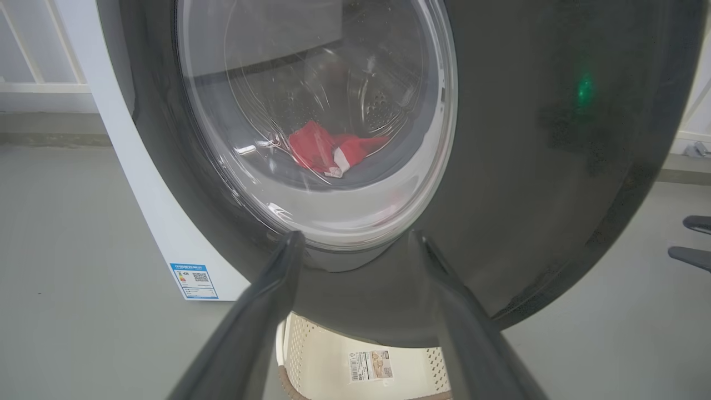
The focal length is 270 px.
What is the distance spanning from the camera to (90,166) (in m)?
0.879

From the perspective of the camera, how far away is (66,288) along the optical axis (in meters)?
0.568

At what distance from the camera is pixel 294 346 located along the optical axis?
0.443 meters

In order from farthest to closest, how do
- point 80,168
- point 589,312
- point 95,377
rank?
1. point 80,168
2. point 589,312
3. point 95,377

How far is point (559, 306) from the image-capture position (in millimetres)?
619

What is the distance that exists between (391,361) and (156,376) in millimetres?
413

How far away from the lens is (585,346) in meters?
0.540

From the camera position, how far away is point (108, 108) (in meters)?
0.333

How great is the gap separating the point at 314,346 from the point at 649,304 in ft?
2.703

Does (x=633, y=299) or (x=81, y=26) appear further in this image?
(x=633, y=299)

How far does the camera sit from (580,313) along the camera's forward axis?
1.993ft

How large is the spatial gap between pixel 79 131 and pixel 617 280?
1751 millimetres

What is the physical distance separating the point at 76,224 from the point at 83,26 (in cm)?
67.9

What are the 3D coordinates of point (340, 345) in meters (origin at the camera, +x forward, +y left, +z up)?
(0.507, 0.026, -0.288)

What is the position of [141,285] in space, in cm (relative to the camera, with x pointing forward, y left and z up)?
(59.2, 47.8, -20.6)

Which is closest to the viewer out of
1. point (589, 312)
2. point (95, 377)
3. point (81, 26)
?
point (81, 26)

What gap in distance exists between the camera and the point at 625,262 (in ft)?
2.451

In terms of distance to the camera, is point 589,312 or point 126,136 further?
point 589,312

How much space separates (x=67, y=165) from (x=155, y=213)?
803 mm

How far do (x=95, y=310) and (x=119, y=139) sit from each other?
425mm

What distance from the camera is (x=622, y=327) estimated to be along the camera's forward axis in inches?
22.77

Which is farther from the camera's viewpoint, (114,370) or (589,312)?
(589,312)

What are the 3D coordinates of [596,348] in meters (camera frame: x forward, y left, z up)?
(0.538, -0.507, -0.324)
